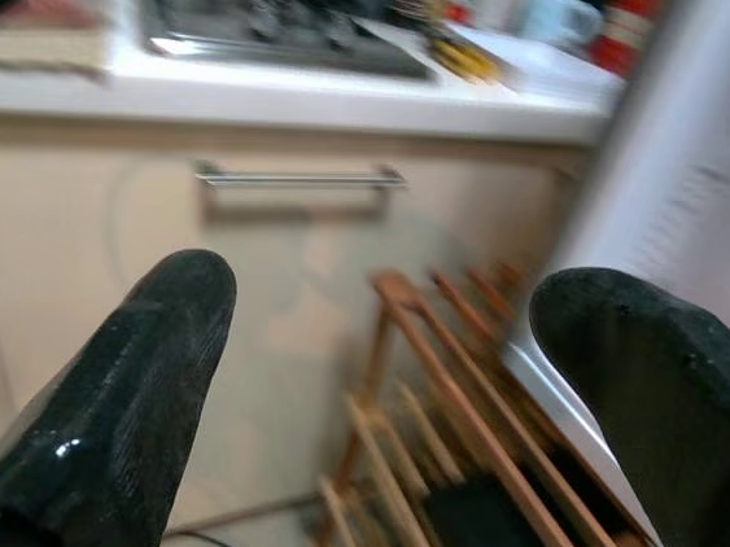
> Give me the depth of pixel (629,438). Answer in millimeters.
Around 82 mm
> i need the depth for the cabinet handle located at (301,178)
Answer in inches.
Around 18.6 in
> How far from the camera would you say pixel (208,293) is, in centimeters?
Around 8.6 cm
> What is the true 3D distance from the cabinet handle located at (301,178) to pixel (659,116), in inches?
Around 11.1 in
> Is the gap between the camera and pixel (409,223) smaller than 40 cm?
No
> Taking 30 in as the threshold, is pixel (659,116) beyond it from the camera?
No
